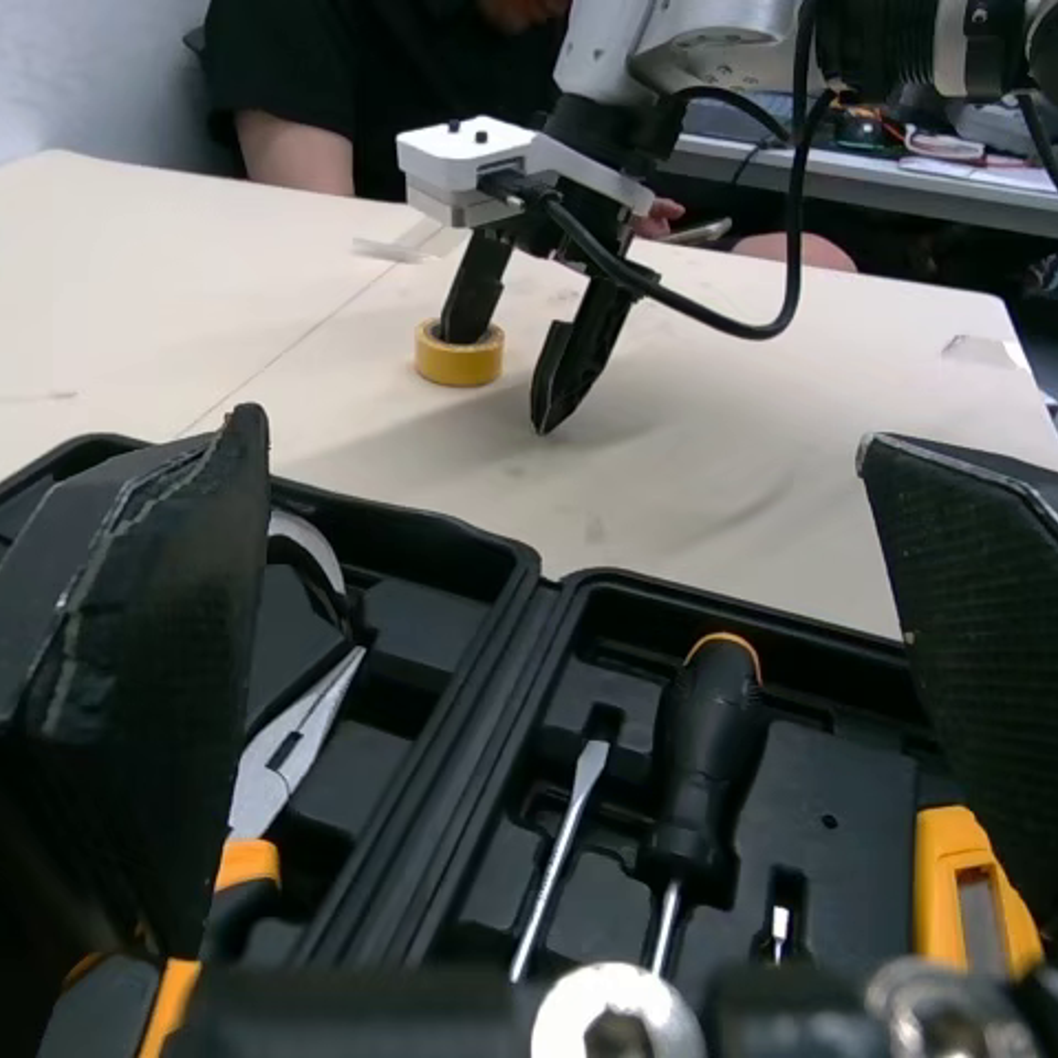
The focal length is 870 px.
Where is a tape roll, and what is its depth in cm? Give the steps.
Location: (450, 364)
Edges: (416, 350), (501, 359)
Size in the image = sqrt((501 - 416)^2 + (359 - 350)^2) = 85 px
Actual size ≈ 4.8 cm
Depth = focal length * actual size / size in the image = 870 * 4.8 / 85 = 49.1 cm
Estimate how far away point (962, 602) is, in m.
0.08
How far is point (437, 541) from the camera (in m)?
0.29
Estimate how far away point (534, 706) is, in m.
0.24
